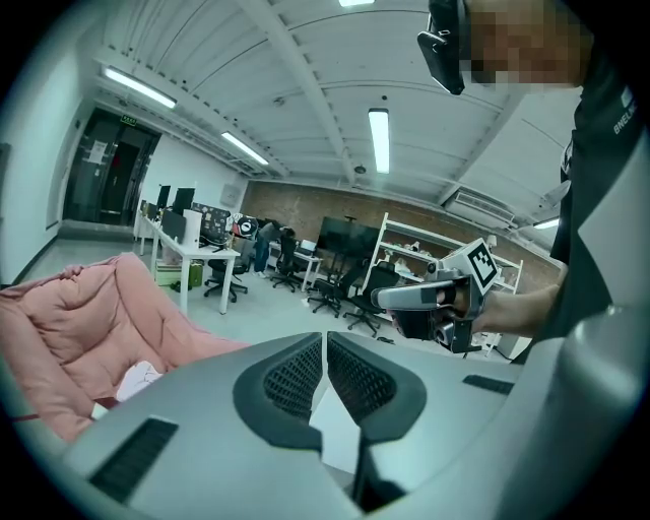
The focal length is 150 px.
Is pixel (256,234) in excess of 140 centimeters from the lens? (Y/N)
Y

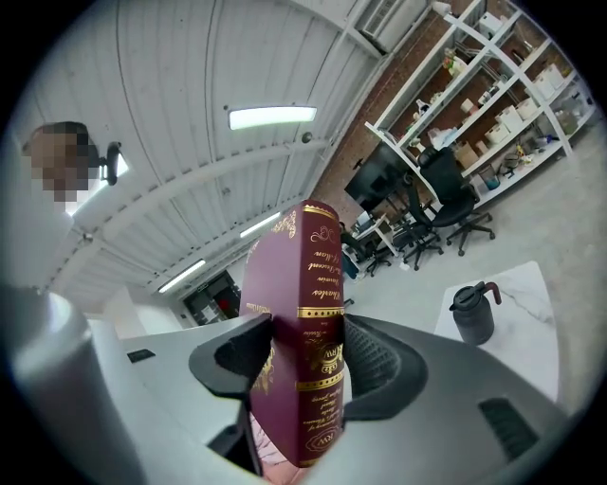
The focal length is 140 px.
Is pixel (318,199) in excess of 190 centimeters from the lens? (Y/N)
Y

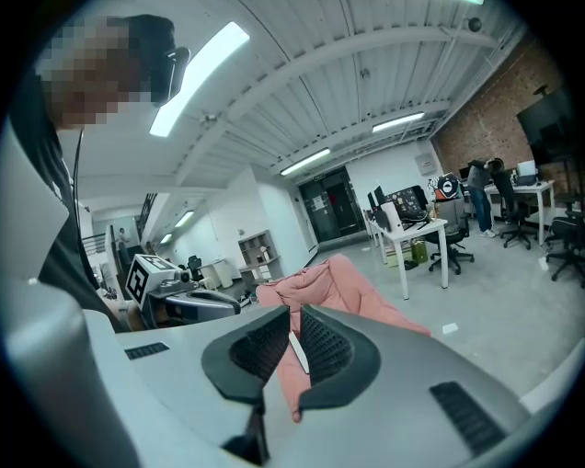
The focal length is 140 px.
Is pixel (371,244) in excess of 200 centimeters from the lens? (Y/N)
Y

